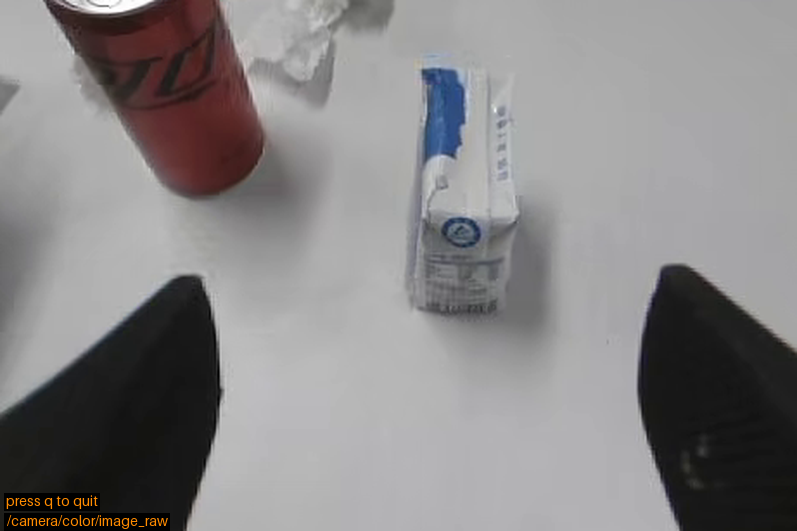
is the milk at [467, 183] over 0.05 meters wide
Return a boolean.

False

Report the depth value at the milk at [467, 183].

Around 0.287 meters.

